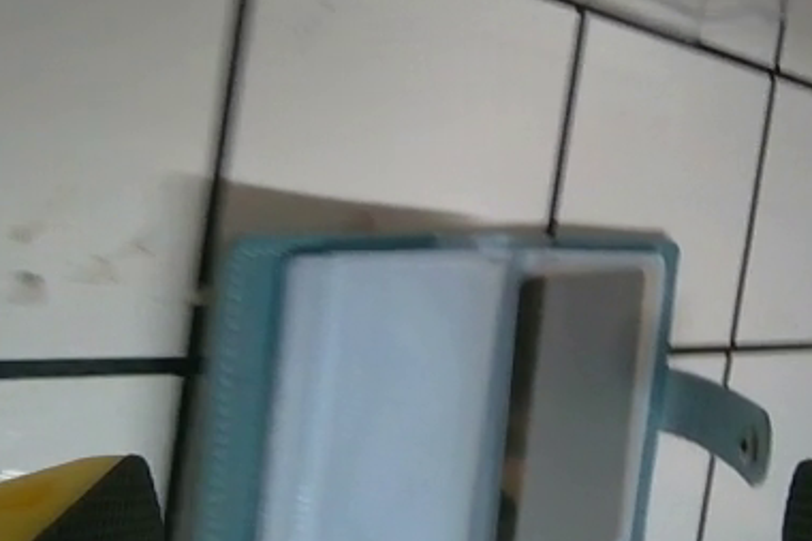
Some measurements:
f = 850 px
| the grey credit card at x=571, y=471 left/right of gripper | Right. |
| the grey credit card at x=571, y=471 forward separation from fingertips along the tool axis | 0.11 metres. |
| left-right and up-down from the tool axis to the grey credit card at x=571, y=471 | Right: 0.03 metres; down: 0.11 metres. |
